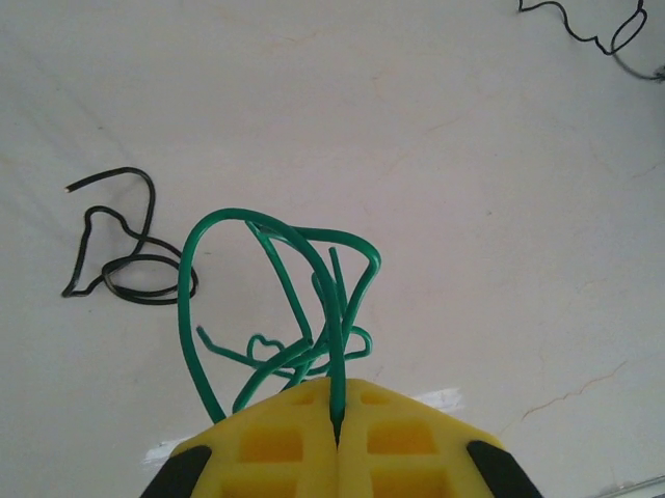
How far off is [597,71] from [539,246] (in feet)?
0.462

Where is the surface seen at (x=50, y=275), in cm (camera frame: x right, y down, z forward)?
(-13.2, 1.3, 18.9)

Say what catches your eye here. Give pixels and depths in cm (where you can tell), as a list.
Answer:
- loose black strand (123, 280)
- green cable (272, 243)
- counter (436, 156): 25.1 cm

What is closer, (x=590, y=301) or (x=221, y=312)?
(x=221, y=312)

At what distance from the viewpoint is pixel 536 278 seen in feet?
0.880

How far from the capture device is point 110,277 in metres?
0.196

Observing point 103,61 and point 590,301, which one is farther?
point 590,301

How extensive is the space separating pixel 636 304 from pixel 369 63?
25.4 centimetres

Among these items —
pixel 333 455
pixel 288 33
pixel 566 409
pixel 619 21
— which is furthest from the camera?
pixel 619 21

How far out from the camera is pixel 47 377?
186 mm

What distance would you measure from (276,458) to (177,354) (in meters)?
0.147

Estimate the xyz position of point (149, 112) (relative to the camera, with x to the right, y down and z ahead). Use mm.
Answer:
(-93, -69, 205)

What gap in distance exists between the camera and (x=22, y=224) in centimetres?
18.7

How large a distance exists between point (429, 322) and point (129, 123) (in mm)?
196

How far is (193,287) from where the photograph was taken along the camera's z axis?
20.6cm

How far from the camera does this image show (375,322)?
234 mm

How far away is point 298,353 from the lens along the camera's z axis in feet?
0.414

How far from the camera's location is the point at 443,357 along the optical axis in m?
0.245
